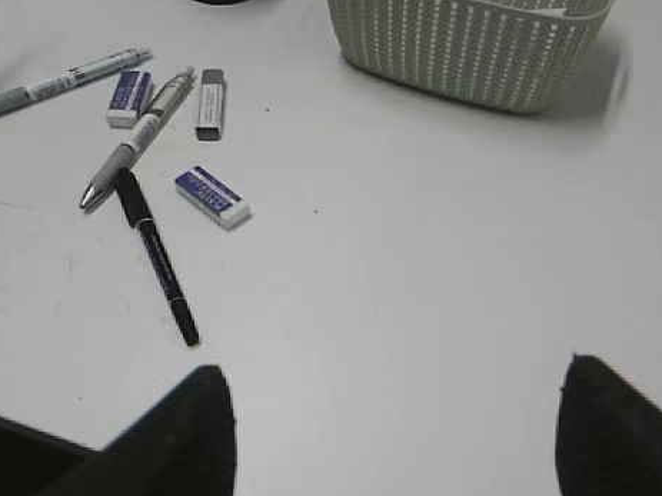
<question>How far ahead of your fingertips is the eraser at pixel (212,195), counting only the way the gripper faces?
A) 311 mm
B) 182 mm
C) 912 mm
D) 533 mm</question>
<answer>A)</answer>
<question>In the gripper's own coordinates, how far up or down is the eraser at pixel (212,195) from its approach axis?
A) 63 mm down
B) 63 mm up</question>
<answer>A)</answer>
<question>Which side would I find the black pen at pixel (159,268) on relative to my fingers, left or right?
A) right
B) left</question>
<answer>B)</answer>
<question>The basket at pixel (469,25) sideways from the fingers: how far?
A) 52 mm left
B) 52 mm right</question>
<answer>B)</answer>
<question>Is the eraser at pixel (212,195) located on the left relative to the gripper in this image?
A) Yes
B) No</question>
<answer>A)</answer>
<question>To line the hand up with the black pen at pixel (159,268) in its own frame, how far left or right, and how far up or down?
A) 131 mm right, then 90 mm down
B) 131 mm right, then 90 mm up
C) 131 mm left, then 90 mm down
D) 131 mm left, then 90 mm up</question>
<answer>C)</answer>
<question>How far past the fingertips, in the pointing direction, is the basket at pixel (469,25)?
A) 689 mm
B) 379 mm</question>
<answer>B)</answer>
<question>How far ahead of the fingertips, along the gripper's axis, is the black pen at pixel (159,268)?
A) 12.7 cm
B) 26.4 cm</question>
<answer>B)</answer>
